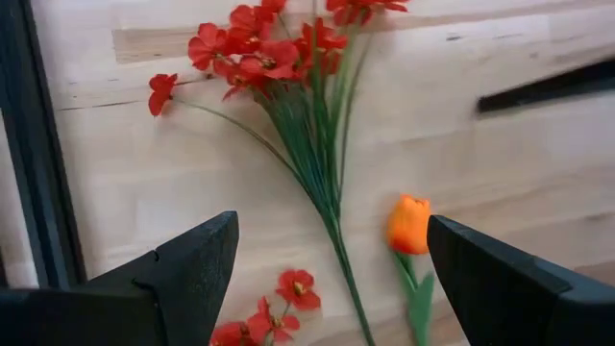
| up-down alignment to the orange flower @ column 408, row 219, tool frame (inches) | down by 2.1 |
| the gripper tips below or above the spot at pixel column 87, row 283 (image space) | above |
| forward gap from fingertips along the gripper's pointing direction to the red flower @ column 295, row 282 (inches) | 4.2 |
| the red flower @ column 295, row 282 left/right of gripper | left |
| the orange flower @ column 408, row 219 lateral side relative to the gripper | right |
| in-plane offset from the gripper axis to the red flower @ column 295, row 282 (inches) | left by 0.9, down by 4.3 |
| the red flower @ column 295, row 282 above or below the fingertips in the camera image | below |
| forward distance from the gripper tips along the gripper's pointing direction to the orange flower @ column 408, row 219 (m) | 0.107 |
